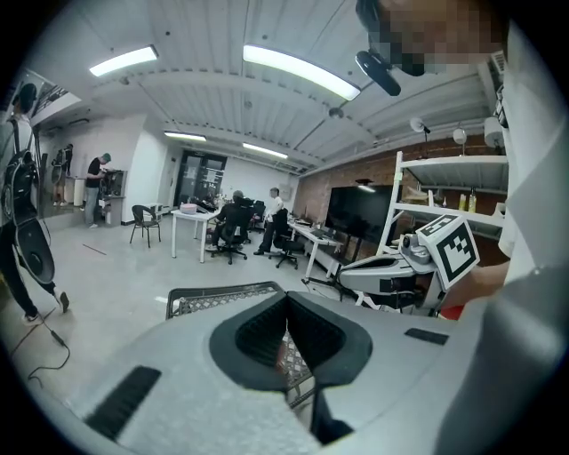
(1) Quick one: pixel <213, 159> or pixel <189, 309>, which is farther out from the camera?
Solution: pixel <213, 159>
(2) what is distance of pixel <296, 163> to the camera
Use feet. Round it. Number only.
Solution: 14
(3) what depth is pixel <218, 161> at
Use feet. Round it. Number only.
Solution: 15
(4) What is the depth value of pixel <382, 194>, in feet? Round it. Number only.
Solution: 4
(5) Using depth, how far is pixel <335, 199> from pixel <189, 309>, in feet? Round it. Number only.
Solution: 7
